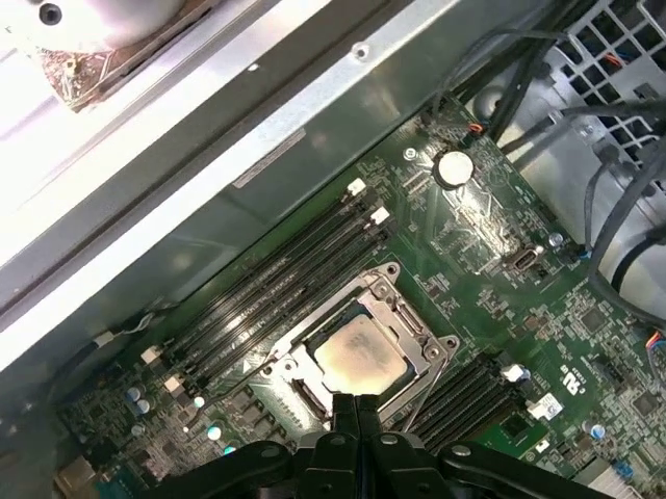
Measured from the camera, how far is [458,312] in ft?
0.798

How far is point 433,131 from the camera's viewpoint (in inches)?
9.66

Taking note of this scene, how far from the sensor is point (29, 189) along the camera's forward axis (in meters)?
0.267

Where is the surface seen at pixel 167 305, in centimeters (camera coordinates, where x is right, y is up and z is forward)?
(-9.1, -2.8, 22.8)

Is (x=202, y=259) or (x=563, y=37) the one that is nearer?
(x=202, y=259)

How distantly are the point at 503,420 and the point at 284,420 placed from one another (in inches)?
4.93

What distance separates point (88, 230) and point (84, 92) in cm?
21.7

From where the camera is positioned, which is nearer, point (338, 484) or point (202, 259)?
point (338, 484)

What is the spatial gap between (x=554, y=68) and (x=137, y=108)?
0.874 ft

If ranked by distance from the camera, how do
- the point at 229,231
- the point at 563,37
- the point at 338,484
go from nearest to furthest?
the point at 338,484 < the point at 229,231 < the point at 563,37

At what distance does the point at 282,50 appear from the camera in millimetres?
95

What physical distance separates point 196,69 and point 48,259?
21.6 centimetres

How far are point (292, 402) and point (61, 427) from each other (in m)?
0.136

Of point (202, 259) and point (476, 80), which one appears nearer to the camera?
point (202, 259)

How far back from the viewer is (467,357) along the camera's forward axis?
9.57 inches

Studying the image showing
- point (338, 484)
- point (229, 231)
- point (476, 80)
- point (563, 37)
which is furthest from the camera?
point (476, 80)

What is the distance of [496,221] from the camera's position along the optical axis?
245 mm

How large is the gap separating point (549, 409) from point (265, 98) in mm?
243

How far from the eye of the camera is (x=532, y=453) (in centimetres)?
24.2

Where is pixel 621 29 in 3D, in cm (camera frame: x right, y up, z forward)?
(14.4, 11.1, 20.2)

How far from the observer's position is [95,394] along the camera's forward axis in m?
0.242

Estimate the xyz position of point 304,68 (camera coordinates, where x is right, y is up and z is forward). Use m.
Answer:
(-0.006, 0.043, 0.096)

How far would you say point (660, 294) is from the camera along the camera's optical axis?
0.844 feet
